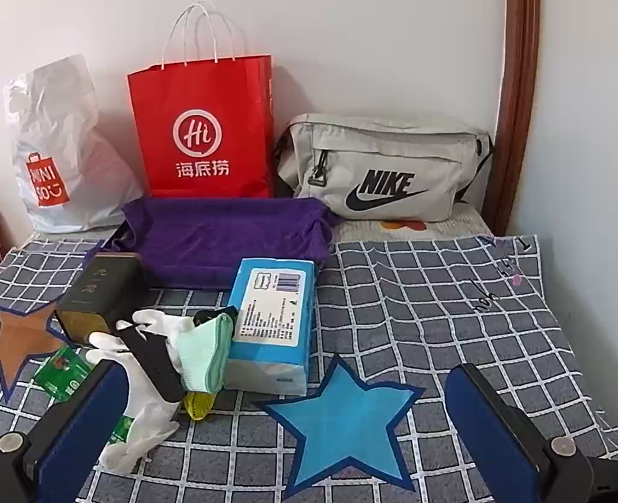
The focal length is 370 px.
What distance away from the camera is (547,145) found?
587 mm

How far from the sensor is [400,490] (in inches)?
10.56

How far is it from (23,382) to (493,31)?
3.206 ft

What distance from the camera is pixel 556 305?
0.577 meters

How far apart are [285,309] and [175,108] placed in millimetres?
396

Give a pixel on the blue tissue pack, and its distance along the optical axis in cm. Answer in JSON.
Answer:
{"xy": [273, 322], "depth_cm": 36.7}

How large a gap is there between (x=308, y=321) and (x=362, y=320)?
3.77 inches

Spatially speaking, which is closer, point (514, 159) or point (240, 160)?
point (240, 160)

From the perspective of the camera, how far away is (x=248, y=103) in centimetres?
56.1

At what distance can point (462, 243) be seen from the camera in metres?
0.589

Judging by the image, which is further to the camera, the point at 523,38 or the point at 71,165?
the point at 523,38

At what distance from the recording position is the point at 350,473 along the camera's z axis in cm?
28.2

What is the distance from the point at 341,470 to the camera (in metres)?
0.285

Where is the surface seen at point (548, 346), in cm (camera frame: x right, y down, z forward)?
(30.4, 11.8, 38.9)

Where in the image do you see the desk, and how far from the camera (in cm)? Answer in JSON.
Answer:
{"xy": [431, 304], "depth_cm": 47.1}

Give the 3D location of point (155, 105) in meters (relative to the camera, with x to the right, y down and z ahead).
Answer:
(-0.254, -0.246, 0.554)

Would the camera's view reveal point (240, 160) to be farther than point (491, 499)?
Yes

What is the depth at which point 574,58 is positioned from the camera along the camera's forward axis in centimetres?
45.9

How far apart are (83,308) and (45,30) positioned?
635 millimetres
